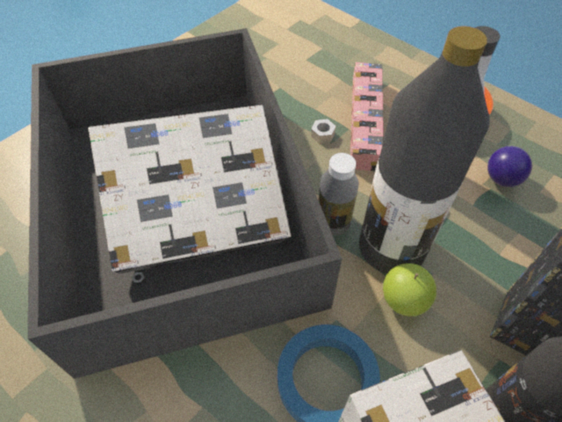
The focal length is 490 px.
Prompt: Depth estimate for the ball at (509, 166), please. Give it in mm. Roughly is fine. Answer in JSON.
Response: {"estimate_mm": 648}

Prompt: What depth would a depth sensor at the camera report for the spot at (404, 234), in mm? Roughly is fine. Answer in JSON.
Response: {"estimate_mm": 532}

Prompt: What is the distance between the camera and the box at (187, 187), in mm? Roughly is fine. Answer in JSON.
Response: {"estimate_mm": 562}

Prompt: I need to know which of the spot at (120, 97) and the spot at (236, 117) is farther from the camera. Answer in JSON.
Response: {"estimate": "spot at (120, 97)"}

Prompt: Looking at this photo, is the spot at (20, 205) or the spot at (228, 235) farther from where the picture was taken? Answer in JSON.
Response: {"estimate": "spot at (20, 205)"}

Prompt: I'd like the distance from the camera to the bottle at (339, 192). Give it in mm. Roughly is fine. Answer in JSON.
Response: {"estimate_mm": 572}

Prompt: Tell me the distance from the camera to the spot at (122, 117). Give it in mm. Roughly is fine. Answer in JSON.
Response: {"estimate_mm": 760}

